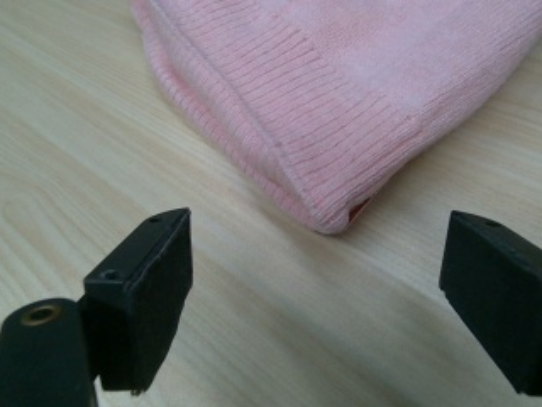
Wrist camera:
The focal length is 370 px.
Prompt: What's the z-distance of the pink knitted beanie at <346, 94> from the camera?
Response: Roughly 0.137 m.

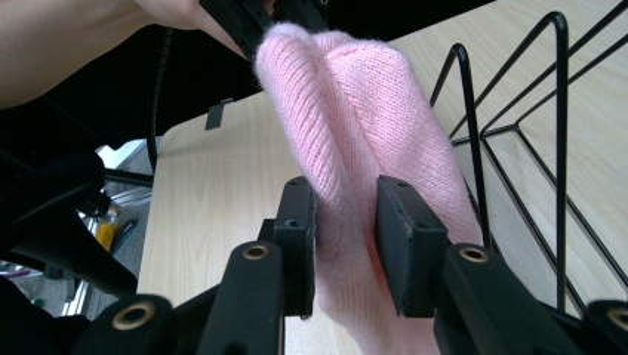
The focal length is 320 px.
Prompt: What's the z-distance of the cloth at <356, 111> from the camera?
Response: Roughly 0.131 m.

